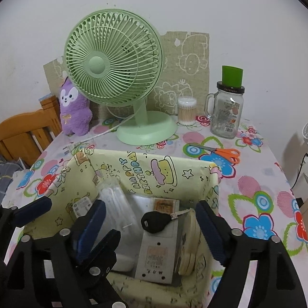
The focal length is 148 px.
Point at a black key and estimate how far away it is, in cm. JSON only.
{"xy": [155, 221], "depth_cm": 17.9}
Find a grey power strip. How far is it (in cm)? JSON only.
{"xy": [157, 253], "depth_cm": 15.4}
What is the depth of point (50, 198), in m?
0.155
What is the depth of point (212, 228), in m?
0.077
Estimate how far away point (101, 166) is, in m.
0.217
